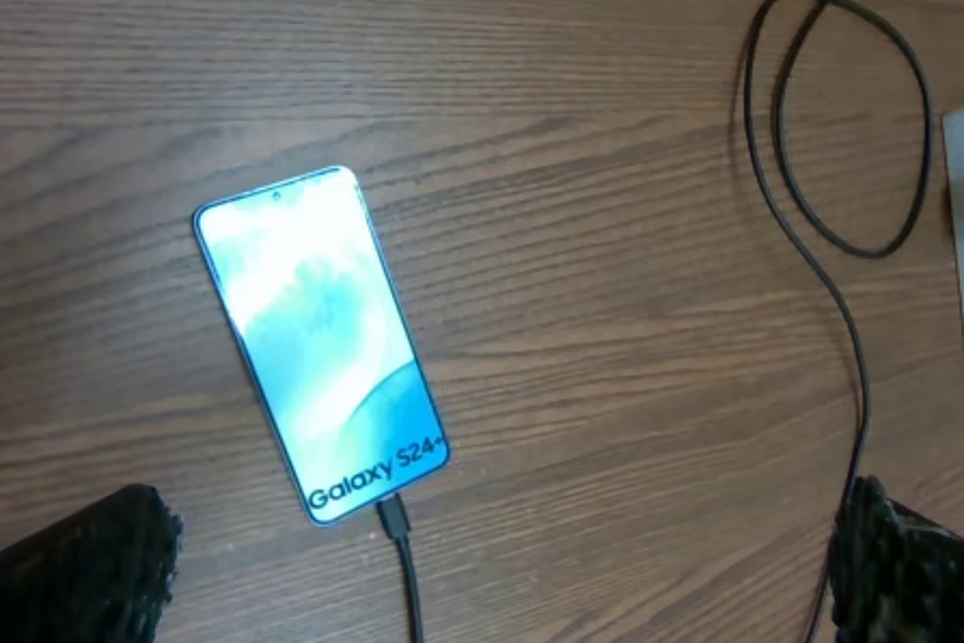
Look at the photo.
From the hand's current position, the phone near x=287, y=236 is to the left.
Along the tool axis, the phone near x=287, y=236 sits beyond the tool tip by 0.225 meters.
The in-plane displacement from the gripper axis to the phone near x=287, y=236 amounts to 0.103 meters left and 0.052 meters down.
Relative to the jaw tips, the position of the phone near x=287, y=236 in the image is higher.
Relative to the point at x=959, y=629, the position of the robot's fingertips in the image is higher.
